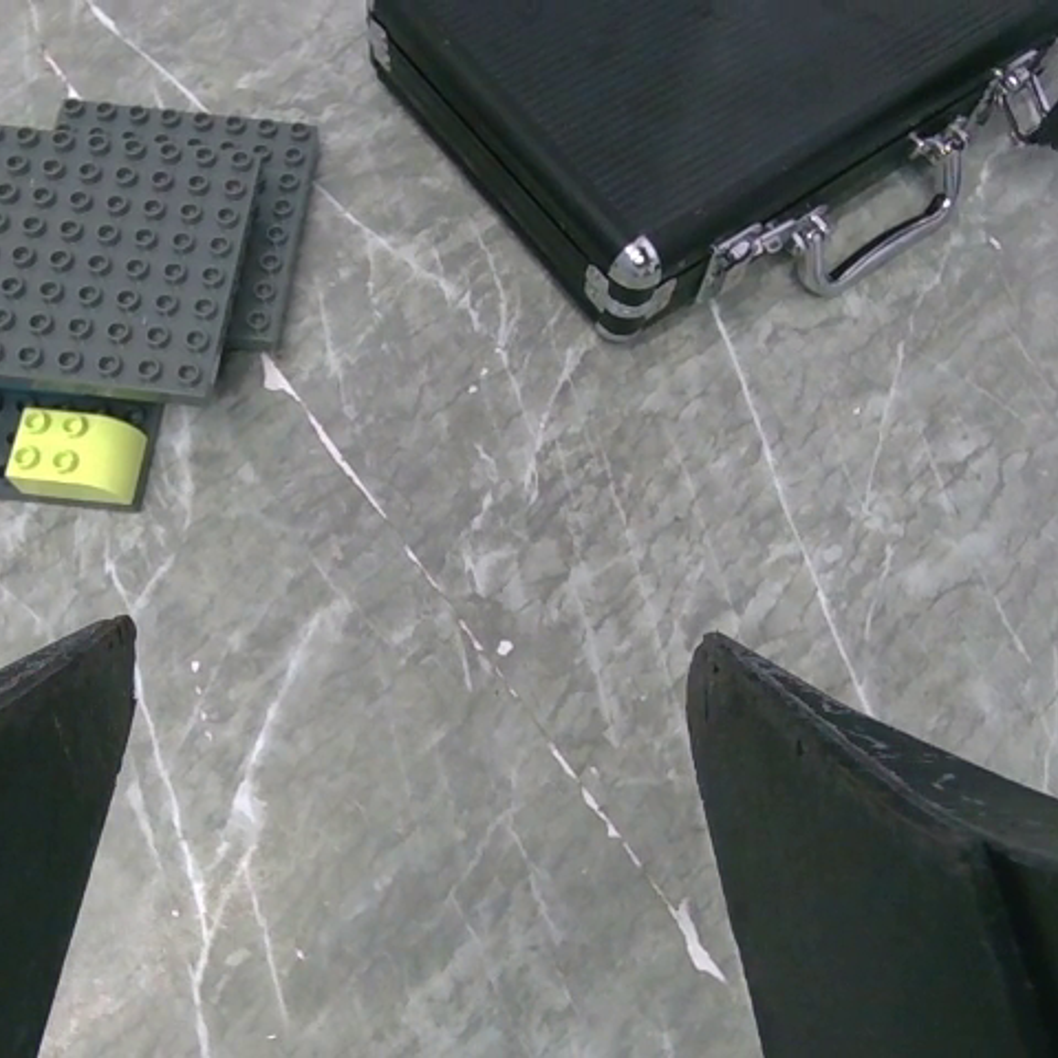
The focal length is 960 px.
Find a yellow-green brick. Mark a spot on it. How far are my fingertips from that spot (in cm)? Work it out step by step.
Where the fingertips would meet: pixel (408, 647), depth ~ 14.9 cm
Yellow-green brick: pixel (76, 461), depth ~ 38.9 cm
Forward = object depth - fingertip depth = 38.9 - 14.9 = 24.0 cm
Right of the fingertips ~ -14.6 cm
Down from the fingertips ~ -4.7 cm
Distance = sqrt(forward**2 + right**2 + down**2) = sqrt(24.0**2 + (-14.6)**2 + (-4.7)**2) = 28.5 cm
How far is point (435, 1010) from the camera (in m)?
0.35
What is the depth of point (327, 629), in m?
0.40
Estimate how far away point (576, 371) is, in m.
0.45
